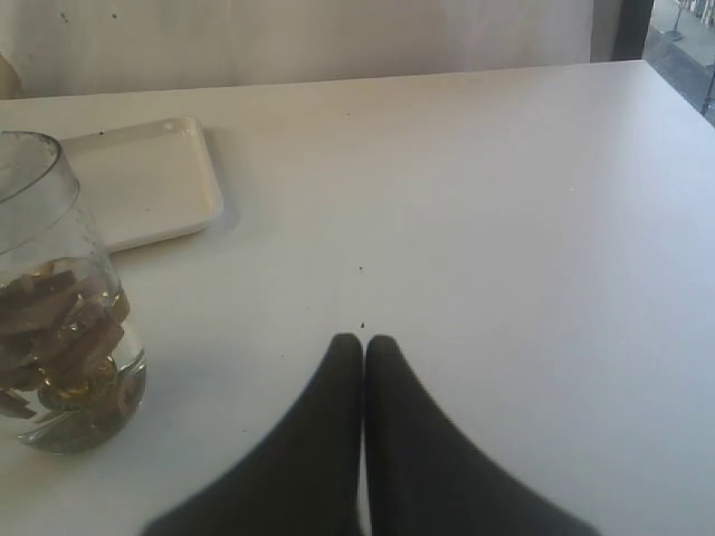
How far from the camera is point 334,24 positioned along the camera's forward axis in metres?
0.68

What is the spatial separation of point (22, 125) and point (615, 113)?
2.244ft

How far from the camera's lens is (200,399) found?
324 mm

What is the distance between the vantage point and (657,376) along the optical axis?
31.3 cm

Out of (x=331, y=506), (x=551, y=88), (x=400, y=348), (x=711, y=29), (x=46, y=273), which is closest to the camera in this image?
(x=331, y=506)

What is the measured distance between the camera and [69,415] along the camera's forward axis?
0.28m

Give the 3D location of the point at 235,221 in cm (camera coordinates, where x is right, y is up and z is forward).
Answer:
(-10.4, 1.8, 47.2)

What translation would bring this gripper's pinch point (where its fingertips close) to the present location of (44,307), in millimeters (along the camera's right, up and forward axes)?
(-143, 4, 133)

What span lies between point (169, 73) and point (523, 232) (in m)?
0.52

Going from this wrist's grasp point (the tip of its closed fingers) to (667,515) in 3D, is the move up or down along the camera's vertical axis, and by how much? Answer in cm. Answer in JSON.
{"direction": "down", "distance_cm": 9.0}

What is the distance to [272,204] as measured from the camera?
1.610ft

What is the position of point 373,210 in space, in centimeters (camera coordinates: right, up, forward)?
(1.5, 2.8, 47.0)

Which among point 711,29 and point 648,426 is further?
point 711,29

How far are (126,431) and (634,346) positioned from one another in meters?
0.30

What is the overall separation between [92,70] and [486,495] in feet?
2.58

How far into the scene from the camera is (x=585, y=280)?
1.248ft

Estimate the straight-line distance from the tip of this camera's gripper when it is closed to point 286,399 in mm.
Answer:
210

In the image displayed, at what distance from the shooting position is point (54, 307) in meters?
0.26

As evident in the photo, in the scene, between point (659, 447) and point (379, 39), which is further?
point (379, 39)

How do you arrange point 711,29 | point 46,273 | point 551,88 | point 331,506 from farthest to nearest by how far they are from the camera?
point 711,29
point 551,88
point 46,273
point 331,506

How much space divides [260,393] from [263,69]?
503mm

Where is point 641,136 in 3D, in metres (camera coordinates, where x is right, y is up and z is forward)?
(0.277, 0.103, 0.540)

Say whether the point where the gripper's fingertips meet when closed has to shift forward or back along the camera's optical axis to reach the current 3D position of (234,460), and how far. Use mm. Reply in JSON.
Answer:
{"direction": "forward", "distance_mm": 170}

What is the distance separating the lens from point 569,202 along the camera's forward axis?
0.46 m

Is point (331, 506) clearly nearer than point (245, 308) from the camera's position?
Yes

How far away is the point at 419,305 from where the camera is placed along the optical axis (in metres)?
0.37

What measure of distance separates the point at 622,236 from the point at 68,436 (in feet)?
1.27
